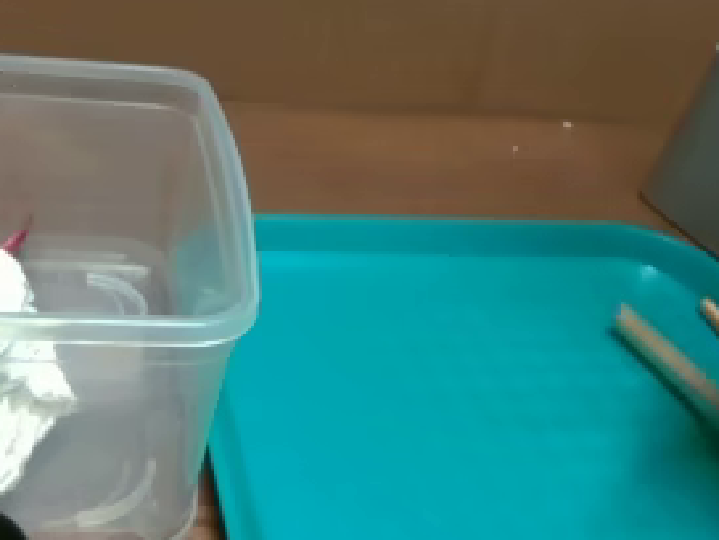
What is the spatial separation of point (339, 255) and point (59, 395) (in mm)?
251

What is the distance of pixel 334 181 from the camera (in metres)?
0.542

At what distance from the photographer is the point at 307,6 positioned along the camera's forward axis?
1.951 feet

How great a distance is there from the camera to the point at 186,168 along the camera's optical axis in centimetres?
35.7

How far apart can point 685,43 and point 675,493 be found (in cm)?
42.7

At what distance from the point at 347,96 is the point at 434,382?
0.309m

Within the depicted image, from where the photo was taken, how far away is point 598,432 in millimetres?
388

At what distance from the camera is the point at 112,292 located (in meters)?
0.385

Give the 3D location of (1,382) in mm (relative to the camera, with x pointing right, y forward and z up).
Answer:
(-97, 220, -31)

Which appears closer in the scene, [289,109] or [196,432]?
[196,432]

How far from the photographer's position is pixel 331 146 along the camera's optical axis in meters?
0.582

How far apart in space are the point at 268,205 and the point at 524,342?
164 millimetres

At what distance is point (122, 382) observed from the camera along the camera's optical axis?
0.755 ft

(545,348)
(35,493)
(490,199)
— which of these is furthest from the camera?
(490,199)

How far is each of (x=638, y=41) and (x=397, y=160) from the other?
0.723 feet

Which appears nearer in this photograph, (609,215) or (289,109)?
(609,215)

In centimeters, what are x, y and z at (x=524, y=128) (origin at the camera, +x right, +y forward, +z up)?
(11.8, 67.0, 10.4)

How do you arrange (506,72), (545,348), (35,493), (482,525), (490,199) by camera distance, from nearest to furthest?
1. (35,493)
2. (482,525)
3. (545,348)
4. (490,199)
5. (506,72)

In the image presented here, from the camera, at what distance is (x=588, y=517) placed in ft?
1.126

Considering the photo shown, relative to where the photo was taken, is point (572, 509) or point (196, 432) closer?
point (196, 432)

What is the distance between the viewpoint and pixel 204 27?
58.4 cm

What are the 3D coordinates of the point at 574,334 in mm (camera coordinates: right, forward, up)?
(102, 446, -32)

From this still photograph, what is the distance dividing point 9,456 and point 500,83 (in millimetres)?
515
